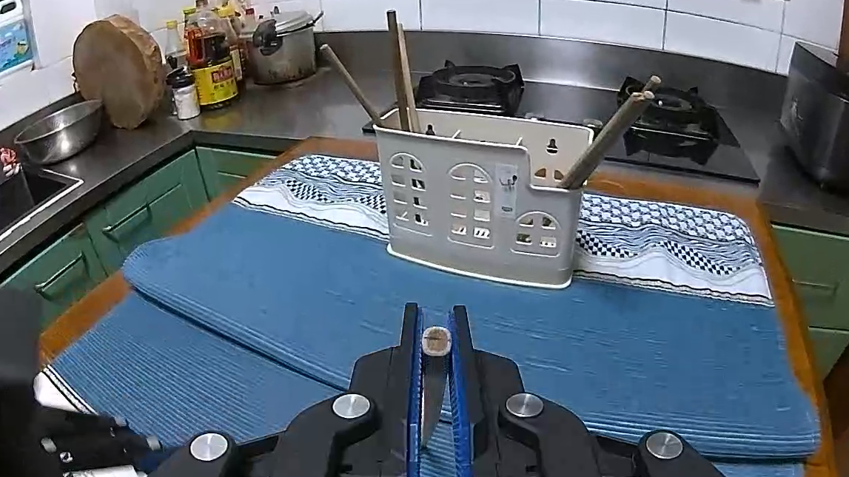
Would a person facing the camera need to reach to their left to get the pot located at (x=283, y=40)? no
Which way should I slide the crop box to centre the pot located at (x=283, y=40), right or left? left
